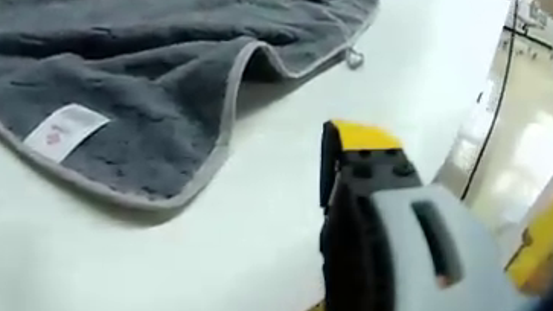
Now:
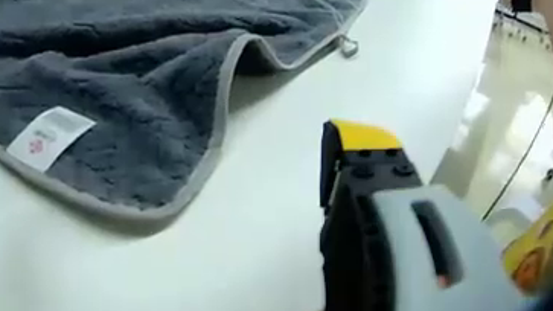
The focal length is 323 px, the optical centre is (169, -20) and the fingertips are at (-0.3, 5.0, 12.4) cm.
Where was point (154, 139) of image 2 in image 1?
[164, 136]
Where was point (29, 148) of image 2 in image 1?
[46, 140]
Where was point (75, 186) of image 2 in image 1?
[89, 176]
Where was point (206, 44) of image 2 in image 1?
[217, 51]
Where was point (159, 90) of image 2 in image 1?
[170, 92]
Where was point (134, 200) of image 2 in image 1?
[144, 191]
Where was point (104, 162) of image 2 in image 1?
[116, 156]
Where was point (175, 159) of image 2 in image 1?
[184, 155]
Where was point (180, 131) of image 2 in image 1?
[189, 131]
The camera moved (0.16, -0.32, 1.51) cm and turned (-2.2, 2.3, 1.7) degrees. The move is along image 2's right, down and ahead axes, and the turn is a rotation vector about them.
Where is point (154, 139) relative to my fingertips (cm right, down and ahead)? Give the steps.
In image 1: (164, 136)
Lens distortion: significant, but it mostly cancels in the depth
With the camera's turn undone = (164, 136) rotated by (2.2, -2.3, -1.7) degrees = (156, 121)
Disparity in y = 121 - 139 = -18 px
Pixels from centre = 121 - (-20) = 141 px
Depth = (focal length × move down - pixels from centre × move ahead) / disparity = (323 × (-0.32) - 141 × 1.51) / (-18) = (-103.36 - 212.91) / (-18) = -316.27 / (-18) = 17.6 cm
Right of the camera ≈ -0.9 cm
Down from the camera ≈ 9.5 cm
Offset = (right, down, depth) - fingertips = (-0.9, 9.5, 17.6) - (-0.3, 5.0, 12.4) = (-0.6, 4.5, 5.2) cm
Between the fingers? no
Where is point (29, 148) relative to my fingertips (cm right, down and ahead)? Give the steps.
In image 1: (46, 140)
Lens distortion: too large to triangulate
Estimated depth ≈ 15.6 cm
Right of the camera ≈ -8.1 cm
Down from the camera ≈ 9.8 cm
Offset = (right, down, depth) - fingertips = (-8.1, 9.8, 15.6) - (-0.3, 5.0, 12.4) = (-7.8, 4.8, 3.2) cm
Between the fingers? no
